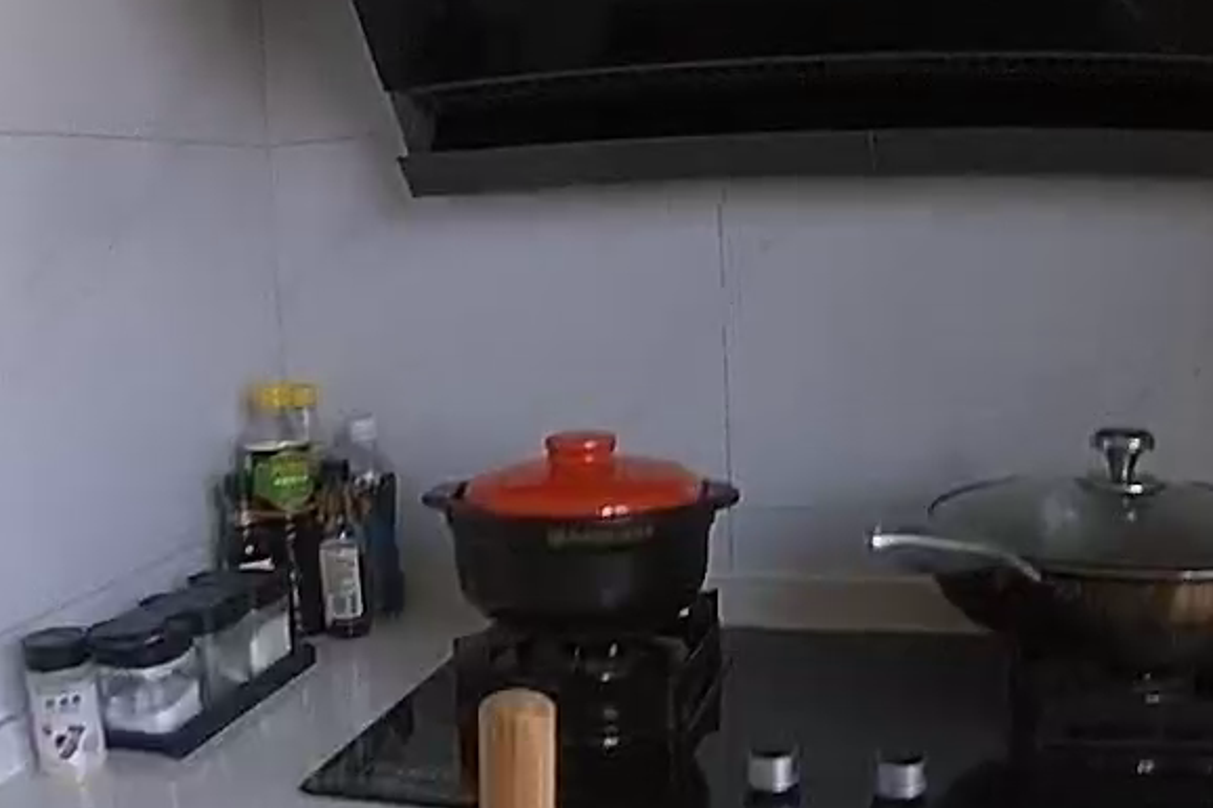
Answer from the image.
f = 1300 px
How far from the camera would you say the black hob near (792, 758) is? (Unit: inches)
33.3 inches.
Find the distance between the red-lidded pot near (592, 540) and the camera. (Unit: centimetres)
It's about 95.6 centimetres away.
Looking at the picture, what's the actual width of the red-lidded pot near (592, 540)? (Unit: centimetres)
It measures about 21.6 centimetres.
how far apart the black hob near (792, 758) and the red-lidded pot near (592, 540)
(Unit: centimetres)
Around 22.4 centimetres, point to point.
